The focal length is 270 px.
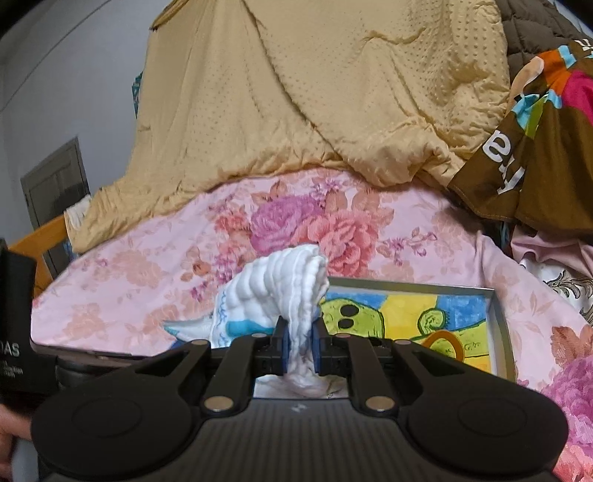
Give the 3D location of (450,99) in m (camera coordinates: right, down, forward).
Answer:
(0.332, -0.348, 0.470)

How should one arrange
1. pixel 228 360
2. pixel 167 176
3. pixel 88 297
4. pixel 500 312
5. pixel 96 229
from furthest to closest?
pixel 167 176 > pixel 96 229 > pixel 88 297 > pixel 500 312 > pixel 228 360

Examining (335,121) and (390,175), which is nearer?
(390,175)

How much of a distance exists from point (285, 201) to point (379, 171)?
18.4cm

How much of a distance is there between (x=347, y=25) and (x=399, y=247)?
712 mm

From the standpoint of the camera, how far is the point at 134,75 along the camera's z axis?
0.87m

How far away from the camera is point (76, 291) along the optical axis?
33.3cm

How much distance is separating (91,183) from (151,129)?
70.0 cm

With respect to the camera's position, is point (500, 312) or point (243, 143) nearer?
point (500, 312)

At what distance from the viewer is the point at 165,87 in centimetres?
77.7

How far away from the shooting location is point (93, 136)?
40.07 inches

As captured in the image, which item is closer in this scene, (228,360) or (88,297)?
(228,360)

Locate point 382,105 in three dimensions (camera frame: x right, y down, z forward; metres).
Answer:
(0.200, -0.369, 0.576)

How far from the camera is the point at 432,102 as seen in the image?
524 millimetres

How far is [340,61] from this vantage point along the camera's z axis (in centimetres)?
62.3

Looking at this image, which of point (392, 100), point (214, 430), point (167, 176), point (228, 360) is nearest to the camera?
point (214, 430)

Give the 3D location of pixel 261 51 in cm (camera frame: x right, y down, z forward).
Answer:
(-11.6, -61.4, 64.8)

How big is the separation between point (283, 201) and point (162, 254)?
0.25 meters

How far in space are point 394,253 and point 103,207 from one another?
707 millimetres

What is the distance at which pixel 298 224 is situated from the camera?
485 millimetres

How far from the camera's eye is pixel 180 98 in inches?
29.75

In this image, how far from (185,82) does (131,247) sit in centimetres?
65.1

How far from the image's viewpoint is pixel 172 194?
1.967 feet
